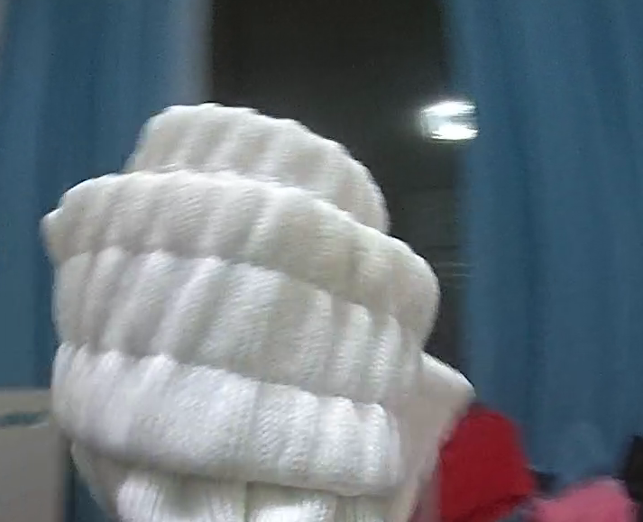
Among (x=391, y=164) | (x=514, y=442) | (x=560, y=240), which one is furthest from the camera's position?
(x=391, y=164)

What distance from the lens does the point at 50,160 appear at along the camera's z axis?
2011 mm

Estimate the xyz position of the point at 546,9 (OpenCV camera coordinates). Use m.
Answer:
(0.631, -0.710, 1.716)

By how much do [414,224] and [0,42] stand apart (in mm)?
1587

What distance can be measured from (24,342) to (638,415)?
1.744 metres

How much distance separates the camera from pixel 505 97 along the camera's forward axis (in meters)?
1.701

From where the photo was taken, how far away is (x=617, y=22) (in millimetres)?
1671

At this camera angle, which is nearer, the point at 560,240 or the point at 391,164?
the point at 560,240

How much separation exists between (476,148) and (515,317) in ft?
1.428

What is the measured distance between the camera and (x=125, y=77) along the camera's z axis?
198.4 cm

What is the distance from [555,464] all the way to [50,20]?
2093 millimetres

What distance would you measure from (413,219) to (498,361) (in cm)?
48.4

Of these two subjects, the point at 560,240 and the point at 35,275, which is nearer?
the point at 560,240

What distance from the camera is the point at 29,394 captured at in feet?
4.194

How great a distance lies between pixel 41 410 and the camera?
1307mm

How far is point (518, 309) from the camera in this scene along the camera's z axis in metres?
1.611

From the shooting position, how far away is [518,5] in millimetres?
1732

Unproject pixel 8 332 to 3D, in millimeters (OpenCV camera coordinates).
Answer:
(-964, 204, 1920)

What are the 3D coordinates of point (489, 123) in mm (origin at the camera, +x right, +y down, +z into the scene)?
(435, -362, 1690)

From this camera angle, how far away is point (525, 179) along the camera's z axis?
1659 millimetres

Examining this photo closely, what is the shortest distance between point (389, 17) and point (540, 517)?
4.828ft

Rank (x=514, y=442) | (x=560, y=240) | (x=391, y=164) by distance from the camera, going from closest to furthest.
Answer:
(x=514, y=442), (x=560, y=240), (x=391, y=164)
